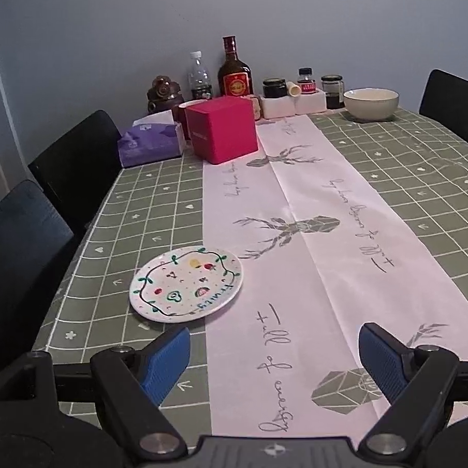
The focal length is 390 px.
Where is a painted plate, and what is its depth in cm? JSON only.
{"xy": [186, 283], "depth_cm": 47.7}
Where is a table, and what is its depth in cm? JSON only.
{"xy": [428, 184], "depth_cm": 65.4}
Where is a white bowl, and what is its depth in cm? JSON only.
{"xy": [371, 103], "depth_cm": 90.5}
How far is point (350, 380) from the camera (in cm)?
33.8
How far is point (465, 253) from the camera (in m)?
0.47
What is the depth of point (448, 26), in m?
1.07
